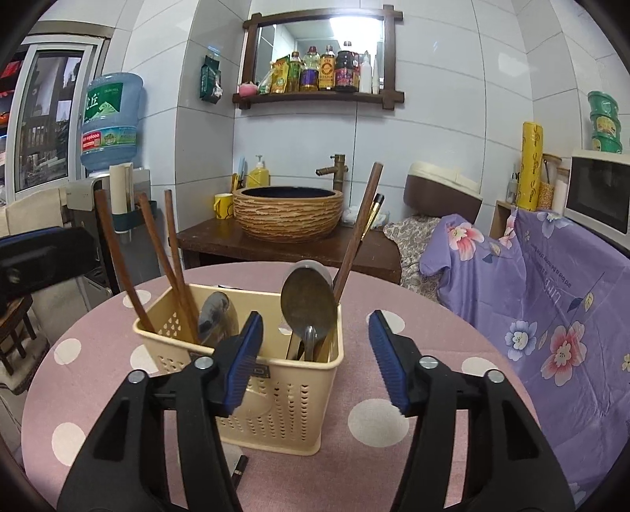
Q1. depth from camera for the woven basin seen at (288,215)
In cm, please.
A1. 68.4 cm.

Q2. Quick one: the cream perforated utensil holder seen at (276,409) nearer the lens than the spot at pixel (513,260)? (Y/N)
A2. Y.

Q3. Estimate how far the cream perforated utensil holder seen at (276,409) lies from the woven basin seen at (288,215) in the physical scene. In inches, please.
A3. 23.0 in.

